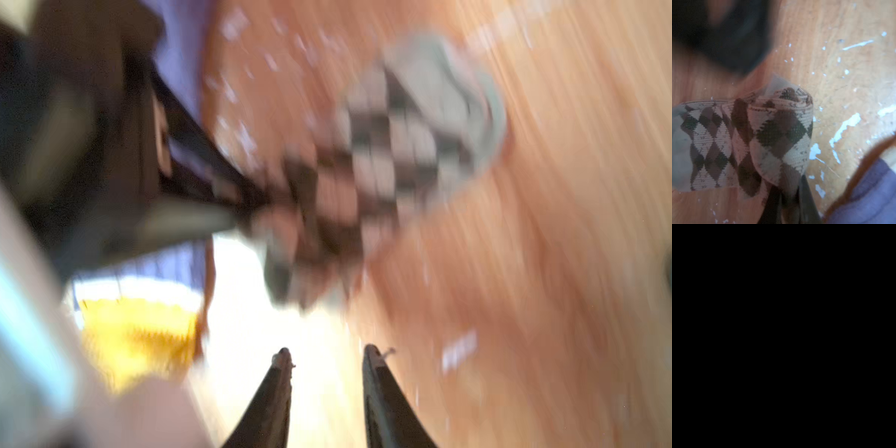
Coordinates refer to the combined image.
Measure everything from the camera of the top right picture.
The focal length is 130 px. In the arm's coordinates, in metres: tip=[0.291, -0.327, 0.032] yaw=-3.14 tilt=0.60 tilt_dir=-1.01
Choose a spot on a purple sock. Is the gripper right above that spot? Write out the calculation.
Purple sock: at (893, 193)
Where the gripper would land: (794, 169)
Error right in the picture ≈ 0.069 m
Error up in the picture ≈ -0.001 m
Picture right, in the arm's axes = (cos(yaw), sin(yaw)) = (cos(-3.14), sin(-3.14)) = (-1.000, -0.002)
Picture up, in the arm's axes = (-sin(yaw), cos(yaw)) = (0.002, -1.000)
Move = error right · picture right + error up · picture up = 0.069 · (-1.000, -0.002) + (-0.001) · (0.002, -1.000) = (-0.069, 0.001) m
New position = tip + move = (0.291, -0.327) + (-0.069, 0.001) = (0.222, -0.326) m
Distance to move = √((-0.069)² + 0.001²) = 0.069 m
Lined up (within 0.02 m)? 0.069 ≥ 0.02, so no
